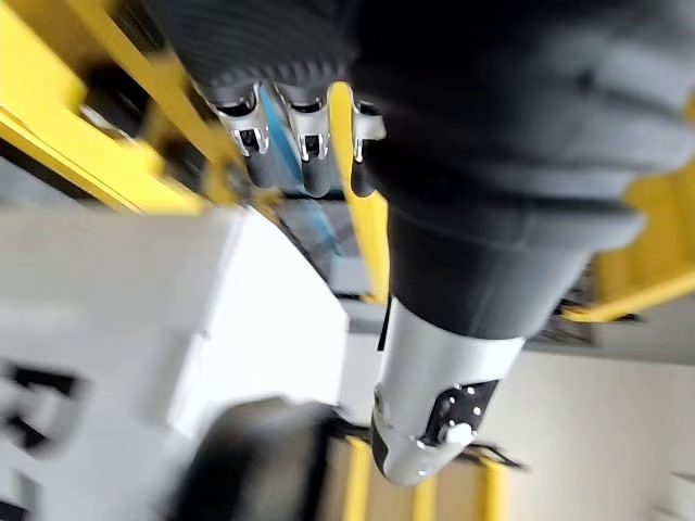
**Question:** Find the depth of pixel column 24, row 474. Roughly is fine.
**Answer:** Roughly 122 millimetres.

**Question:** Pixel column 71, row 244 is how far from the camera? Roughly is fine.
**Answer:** It's 157 millimetres away.

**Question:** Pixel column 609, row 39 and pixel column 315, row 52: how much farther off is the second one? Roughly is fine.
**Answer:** About 22 millimetres further away.

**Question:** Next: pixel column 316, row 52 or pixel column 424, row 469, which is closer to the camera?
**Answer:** Looks like pixel column 316, row 52.

